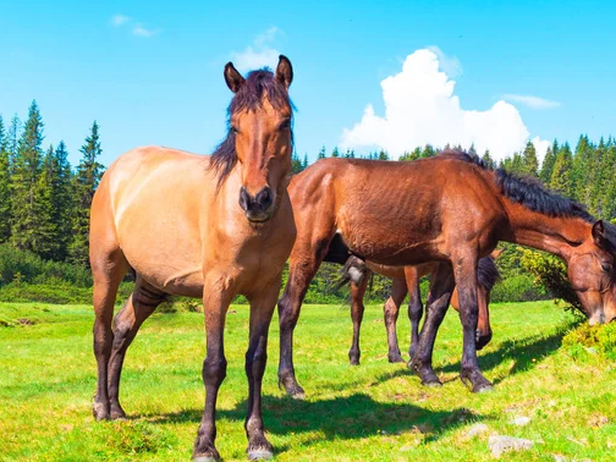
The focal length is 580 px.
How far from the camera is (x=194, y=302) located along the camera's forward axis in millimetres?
36741

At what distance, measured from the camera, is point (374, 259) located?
976 cm

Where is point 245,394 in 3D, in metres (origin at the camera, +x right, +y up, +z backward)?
(-1.03, -2.67, -9.55)

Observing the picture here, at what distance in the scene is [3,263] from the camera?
6098 cm

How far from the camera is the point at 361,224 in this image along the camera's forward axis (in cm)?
963

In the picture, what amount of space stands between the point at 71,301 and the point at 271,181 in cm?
4998

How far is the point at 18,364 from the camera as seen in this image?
1656cm

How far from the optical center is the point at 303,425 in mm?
7488

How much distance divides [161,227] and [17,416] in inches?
156

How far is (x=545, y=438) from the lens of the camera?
5.12 metres

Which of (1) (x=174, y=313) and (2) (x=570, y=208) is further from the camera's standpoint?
(1) (x=174, y=313)

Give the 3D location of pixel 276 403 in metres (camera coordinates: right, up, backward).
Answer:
(-0.47, -2.62, -8.83)

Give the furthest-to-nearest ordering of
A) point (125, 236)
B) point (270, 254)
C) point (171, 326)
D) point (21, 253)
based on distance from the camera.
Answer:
1. point (21, 253)
2. point (171, 326)
3. point (125, 236)
4. point (270, 254)

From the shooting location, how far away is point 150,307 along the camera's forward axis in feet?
27.2

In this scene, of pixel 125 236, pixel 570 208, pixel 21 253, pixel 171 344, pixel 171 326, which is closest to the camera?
pixel 125 236

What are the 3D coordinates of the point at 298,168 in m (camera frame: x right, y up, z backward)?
(-0.17, 1.18, -10.86)

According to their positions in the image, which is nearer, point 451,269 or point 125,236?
point 125,236

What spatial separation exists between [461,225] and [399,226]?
3.27 feet

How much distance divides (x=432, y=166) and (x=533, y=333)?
667cm

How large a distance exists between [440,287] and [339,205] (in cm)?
230

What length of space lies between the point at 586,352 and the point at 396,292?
5.91 metres

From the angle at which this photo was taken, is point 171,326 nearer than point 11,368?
No

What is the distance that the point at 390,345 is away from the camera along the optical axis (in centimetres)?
1291
